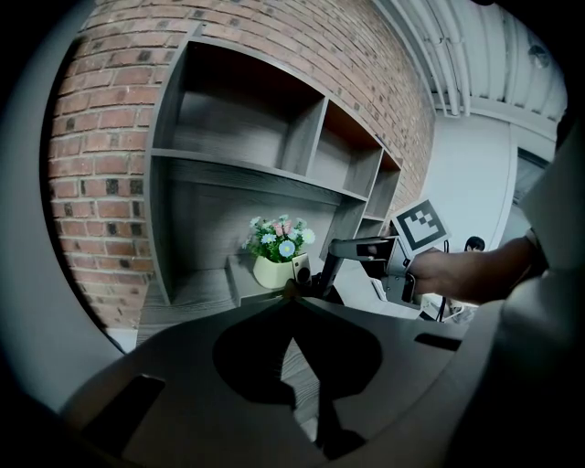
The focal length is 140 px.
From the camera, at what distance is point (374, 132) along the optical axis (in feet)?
1.80

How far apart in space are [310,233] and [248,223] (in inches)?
8.52

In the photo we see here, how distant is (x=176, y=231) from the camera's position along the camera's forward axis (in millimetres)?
324

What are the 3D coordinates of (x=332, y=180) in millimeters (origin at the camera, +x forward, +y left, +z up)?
(531, -169, 210)

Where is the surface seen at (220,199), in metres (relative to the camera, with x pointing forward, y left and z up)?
(0.357, 0.195, 0.090)

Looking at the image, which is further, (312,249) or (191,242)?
(312,249)

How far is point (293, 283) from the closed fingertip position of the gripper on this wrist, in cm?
19.3

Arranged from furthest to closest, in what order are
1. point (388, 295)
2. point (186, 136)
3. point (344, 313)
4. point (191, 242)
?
point (191, 242), point (186, 136), point (388, 295), point (344, 313)

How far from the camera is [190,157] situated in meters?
0.18

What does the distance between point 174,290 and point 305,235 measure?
0.39 meters

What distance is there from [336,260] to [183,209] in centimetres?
39.7

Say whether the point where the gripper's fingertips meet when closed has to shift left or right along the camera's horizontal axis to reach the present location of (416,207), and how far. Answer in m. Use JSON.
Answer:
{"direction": "right", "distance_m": 0.154}

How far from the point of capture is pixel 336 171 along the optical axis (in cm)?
52.3

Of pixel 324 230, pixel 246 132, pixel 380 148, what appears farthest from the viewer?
pixel 324 230

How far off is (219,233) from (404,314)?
73.2cm

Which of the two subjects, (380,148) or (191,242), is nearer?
(191,242)

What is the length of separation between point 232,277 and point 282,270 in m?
0.15

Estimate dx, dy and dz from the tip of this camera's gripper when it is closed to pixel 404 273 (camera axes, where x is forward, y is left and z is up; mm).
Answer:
(46, -150, -5)

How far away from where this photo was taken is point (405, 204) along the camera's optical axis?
1143 mm

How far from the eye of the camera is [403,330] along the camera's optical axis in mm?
40

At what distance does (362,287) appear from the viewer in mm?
532

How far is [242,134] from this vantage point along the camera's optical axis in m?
0.31

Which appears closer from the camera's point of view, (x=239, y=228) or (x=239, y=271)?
(x=239, y=271)

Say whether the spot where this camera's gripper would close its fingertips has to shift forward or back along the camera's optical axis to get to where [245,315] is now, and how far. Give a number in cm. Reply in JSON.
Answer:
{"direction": "back", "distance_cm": 4.6}

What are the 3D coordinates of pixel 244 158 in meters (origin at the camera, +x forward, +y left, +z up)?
(0.343, 0.127, 0.202)

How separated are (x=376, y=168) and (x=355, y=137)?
0.454 ft

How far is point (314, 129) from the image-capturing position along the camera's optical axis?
0.901 ft
